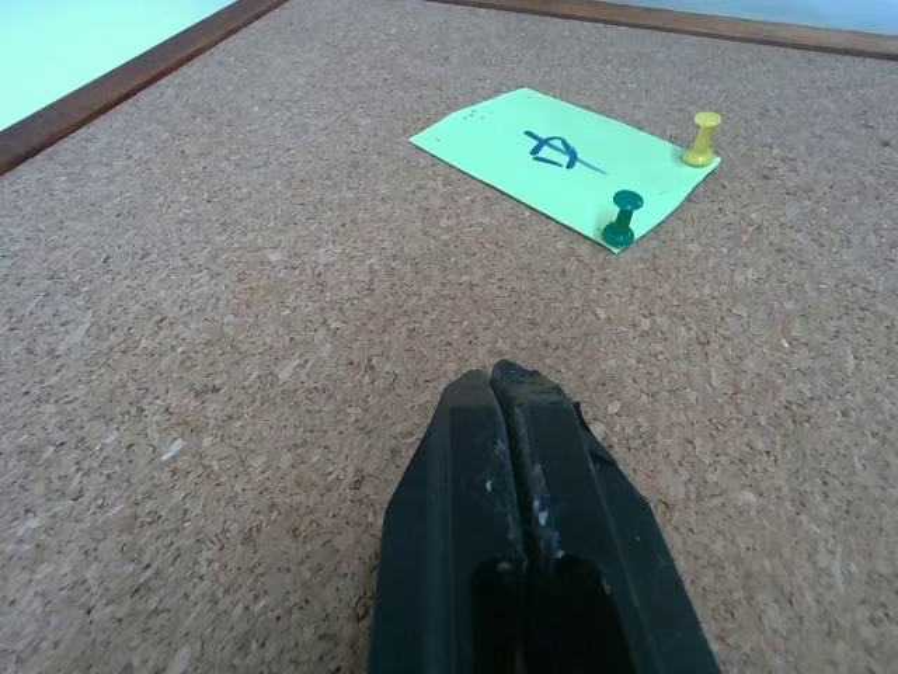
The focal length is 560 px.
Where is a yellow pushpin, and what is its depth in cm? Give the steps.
Pixel: (702, 136)
Opposite edges: (695, 165), (711, 112)
Span in pixels = √((711 − 695)² + (165 − 112)²) = 55 px
True span ≈ 1.4 cm
Depth = focal length × true span ÷ span in pixels = 560 × 1.4 ÷ 55 = 14.3 cm
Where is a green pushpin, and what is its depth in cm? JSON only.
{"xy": [619, 226], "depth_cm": 13.5}
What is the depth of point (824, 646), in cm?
7.9
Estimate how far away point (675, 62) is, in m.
0.205
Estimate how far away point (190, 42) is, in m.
0.219
